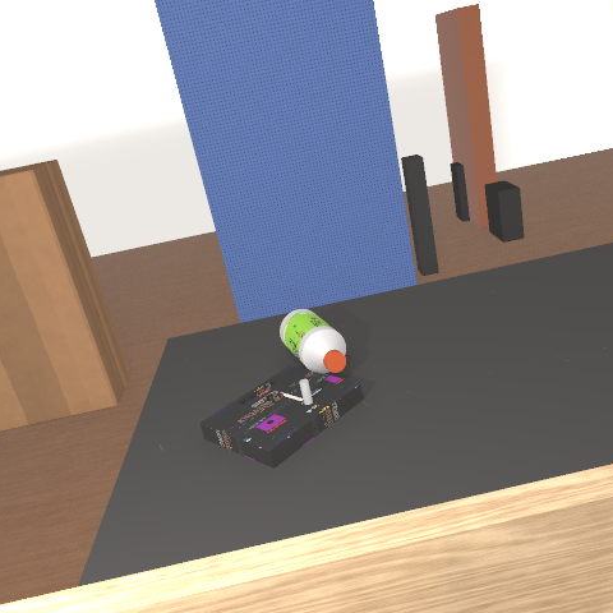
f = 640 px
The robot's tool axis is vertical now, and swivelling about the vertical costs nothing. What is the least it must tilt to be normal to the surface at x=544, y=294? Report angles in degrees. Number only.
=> 0
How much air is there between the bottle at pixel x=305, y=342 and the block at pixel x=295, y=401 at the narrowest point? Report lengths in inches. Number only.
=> 0.3
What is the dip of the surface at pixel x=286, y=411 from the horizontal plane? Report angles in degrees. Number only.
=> 0
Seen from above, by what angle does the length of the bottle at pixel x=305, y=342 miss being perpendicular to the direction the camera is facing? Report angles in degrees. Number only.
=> 70
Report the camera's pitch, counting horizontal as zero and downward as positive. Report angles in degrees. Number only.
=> 21
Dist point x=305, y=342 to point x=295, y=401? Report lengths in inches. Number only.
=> 4.4
